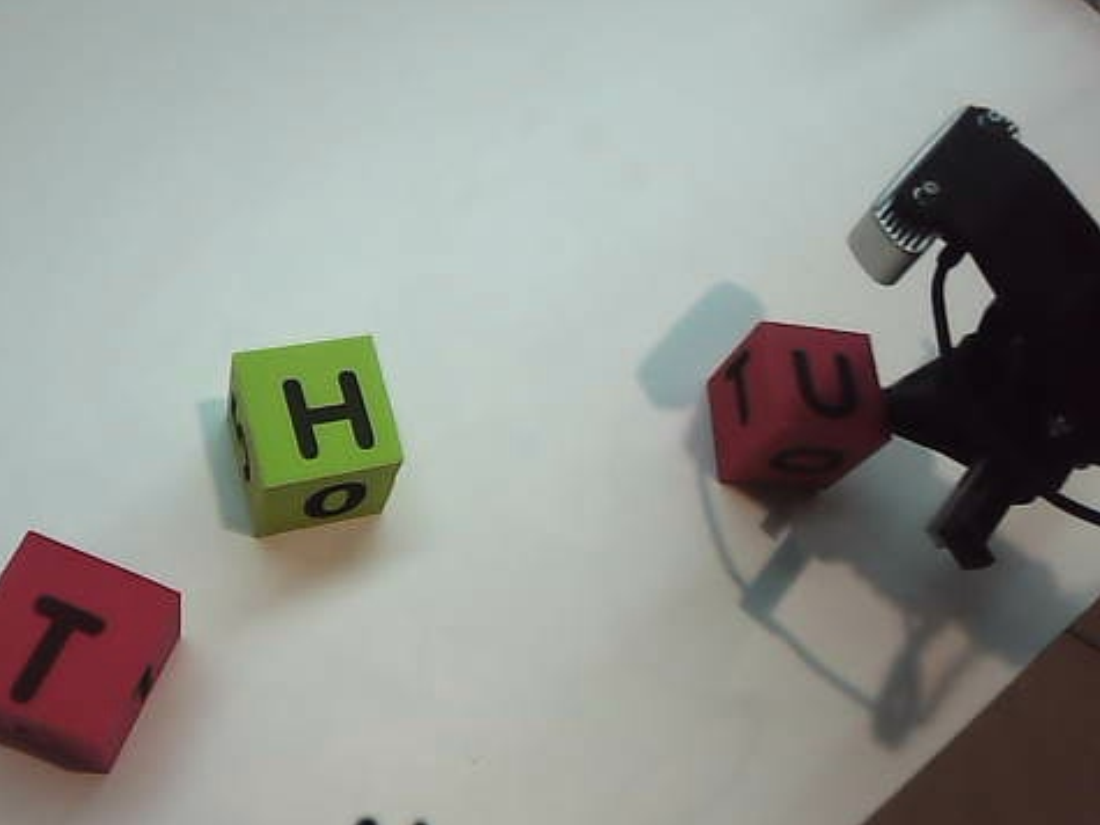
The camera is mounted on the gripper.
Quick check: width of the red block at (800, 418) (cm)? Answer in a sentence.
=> The true width of the red block at (800, 418) is 7.1 cm.
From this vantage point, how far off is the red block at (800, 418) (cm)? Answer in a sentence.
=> From the viewpoint of this photo, the red block at (800, 418) is 41.1 cm away.
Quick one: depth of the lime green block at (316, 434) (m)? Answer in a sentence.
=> The lime green block at (316, 434) sits 0.359 m from the camera.
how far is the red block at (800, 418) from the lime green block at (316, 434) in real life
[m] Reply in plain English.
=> Straight-line distance, the lime green block at (316, 434) to the red block at (800, 418): 0.188 m.
